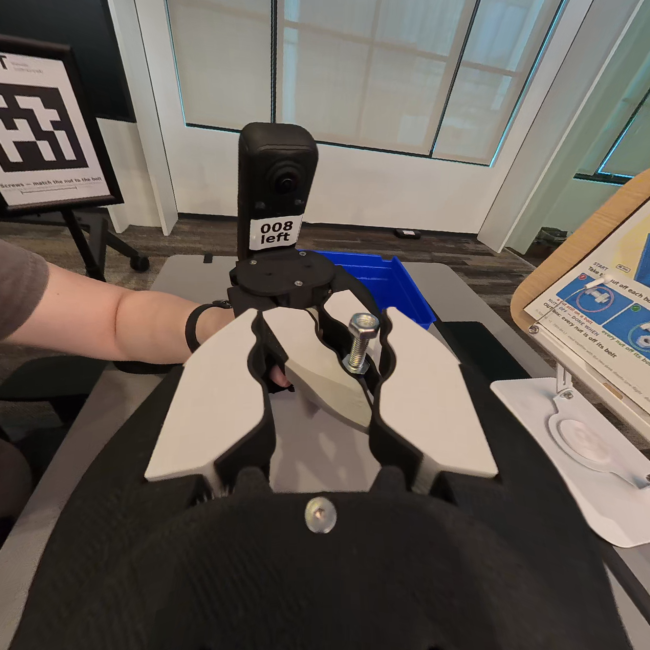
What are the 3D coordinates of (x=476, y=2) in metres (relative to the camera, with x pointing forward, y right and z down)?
(2.103, 1.171, -2.487)

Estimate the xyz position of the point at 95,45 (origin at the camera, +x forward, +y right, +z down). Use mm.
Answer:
(899, -757, -920)

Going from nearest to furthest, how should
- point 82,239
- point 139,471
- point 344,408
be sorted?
point 139,471 < point 344,408 < point 82,239

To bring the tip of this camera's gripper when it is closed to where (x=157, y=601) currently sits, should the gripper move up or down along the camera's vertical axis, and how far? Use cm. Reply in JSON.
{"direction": "down", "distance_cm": 4.8}

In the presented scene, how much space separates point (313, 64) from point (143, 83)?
4.138ft

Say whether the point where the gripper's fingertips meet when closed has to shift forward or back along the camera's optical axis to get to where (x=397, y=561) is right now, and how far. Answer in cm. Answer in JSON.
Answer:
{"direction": "back", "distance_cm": 10.1}

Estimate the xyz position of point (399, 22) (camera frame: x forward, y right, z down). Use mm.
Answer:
(2106, 579, -2336)

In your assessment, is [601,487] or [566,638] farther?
[601,487]

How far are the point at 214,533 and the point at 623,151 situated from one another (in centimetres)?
493.8

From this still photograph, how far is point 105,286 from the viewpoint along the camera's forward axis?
0.347m

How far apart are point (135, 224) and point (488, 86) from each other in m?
3.388

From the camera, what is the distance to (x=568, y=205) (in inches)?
129.30

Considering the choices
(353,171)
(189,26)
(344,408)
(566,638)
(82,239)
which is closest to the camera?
(566,638)

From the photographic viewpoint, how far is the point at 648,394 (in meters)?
0.266

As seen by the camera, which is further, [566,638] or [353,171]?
[353,171]

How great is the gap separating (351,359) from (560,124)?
139.59 inches

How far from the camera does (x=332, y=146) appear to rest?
248.6 centimetres

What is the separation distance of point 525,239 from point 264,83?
306.0cm

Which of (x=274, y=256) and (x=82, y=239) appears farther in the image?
(x=82, y=239)

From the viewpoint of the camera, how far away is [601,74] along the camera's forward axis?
226.6cm

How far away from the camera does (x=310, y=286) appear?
0.611 ft

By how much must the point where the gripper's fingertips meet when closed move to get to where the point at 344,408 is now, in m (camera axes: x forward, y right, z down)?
(-0.014, 0.010, 0.046)

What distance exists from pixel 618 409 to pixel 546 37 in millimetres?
3558

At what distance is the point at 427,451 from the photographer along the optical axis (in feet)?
0.213

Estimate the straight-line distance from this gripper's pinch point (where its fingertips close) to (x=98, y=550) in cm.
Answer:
11.4

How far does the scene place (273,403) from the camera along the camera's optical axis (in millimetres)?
385

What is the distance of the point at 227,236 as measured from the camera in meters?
2.476
